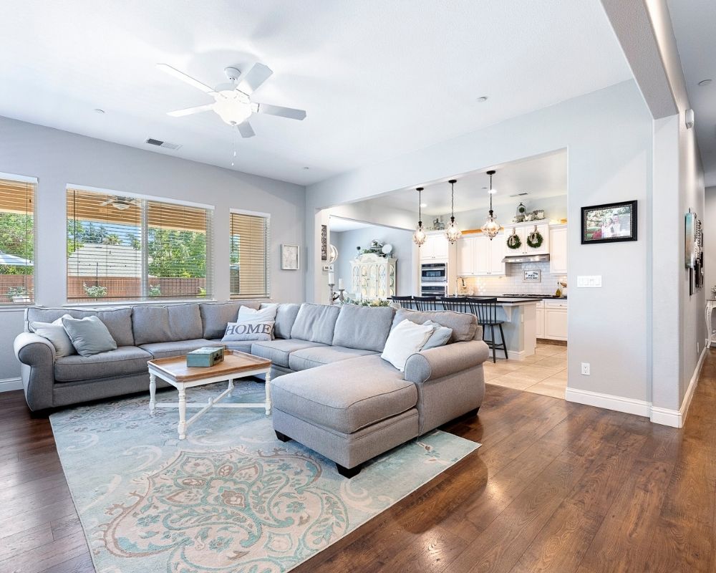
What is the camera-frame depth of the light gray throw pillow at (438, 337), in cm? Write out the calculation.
Opposite edges: (421, 350), (451, 329)
True size across the line of sight ≈ 29.6 cm
Size in the image = √((451 − 421)² + (350 − 329)²) = 37 px
Focal length ≈ 370 px
Distance from the camera = focal length × true size ÷ size in the image = 370 × 29.6 ÷ 37 = 296.0 cm
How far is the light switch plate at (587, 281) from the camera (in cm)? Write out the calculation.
Opposite edges: (576, 281), (602, 281)
True size across the line of sight ≈ 23.5 cm
Size in the image = 602 − 576 = 26 px
Distance from the camera = focal length × true size ÷ size in the image = 370 × 23.5 ÷ 26 = 334.4 cm
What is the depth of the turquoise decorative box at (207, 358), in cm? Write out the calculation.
Opposite edges: (186, 357), (223, 357)
True size across the line of sight ≈ 30.7 cm
Size in the image = 223 − 186 = 37 px
Distance from the camera = focal length × true size ÷ size in the image = 370 × 30.7 ÷ 37 = 307.0 cm
